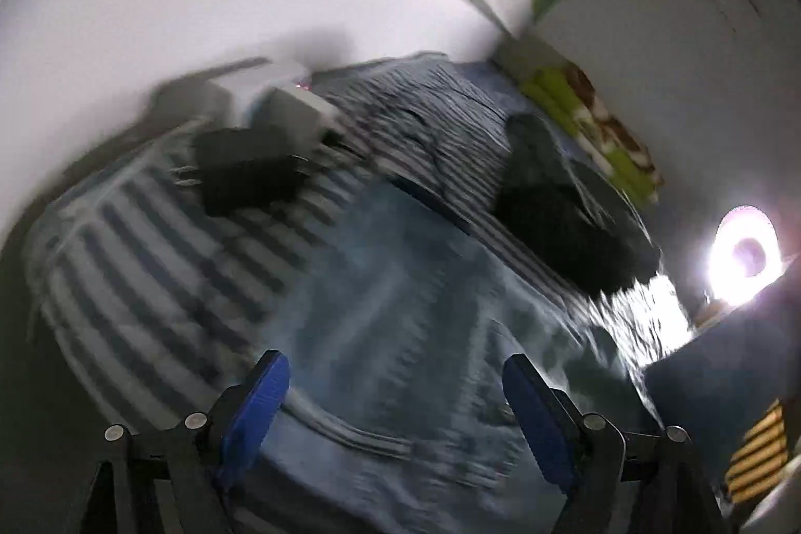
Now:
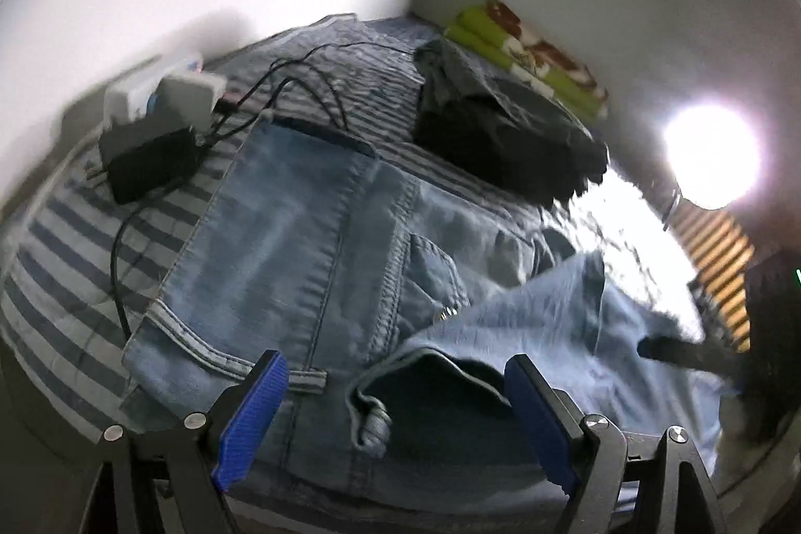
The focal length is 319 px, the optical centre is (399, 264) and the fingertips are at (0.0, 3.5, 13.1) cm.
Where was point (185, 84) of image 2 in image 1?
[293, 101]
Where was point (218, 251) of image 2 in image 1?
[321, 303]
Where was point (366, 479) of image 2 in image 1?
out of view
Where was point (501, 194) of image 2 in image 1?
[560, 282]
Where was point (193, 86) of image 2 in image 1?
[301, 106]
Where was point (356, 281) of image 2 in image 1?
[442, 358]
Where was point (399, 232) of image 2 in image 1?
[483, 317]
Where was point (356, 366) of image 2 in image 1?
[436, 437]
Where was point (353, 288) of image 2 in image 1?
[439, 364]
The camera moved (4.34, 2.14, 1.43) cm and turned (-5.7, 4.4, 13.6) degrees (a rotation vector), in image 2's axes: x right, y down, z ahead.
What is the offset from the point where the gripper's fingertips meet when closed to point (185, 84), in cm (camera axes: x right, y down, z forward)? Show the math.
In image 1: (293, 101)
Lens distortion: too large to triangulate
Depth by eye ≈ 17.9 cm
Right of the camera ≈ -16.9 cm
Down from the camera ≈ -14.3 cm
Offset = (right, down, depth) − fingertips = (-16.9, -14.3, 17.9) − (0.0, 3.5, 13.1) = (-16.9, -17.8, 4.8) cm
Between the fingers? no
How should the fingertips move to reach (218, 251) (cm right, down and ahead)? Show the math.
In image 1: (321, 303)
Lens distortion: too large to triangulate
Depth by eye ≈ 13.9 cm
Right of the camera ≈ -8.9 cm
Down from the camera ≈ -0.7 cm
Offset = (right, down, depth) − fingertips = (-8.9, -0.7, 13.9) − (0.0, 3.5, 13.1) = (-8.9, -4.2, 0.8) cm
Between the fingers? no
